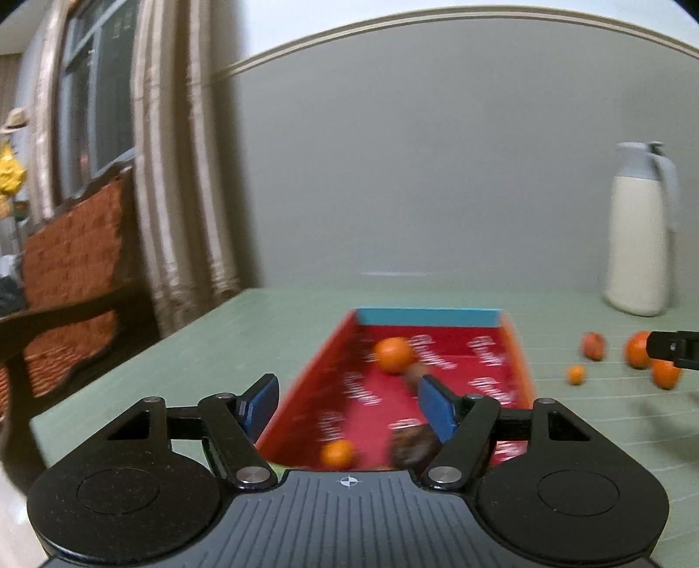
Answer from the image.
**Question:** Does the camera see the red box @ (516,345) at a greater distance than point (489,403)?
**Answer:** yes

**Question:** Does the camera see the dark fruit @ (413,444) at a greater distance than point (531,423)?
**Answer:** yes

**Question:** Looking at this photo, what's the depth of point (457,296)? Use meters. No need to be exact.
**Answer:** Seen from the camera, point (457,296) lies at a depth of 0.53 meters.

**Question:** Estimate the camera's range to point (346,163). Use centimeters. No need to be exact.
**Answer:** Relative to the camera, point (346,163) sits at a depth of 60 centimeters.

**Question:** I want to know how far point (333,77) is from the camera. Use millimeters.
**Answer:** The depth of point (333,77) is 543 millimeters.

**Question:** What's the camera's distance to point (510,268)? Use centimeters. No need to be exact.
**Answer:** Looking through the camera, point (510,268) is about 54 centimeters away.

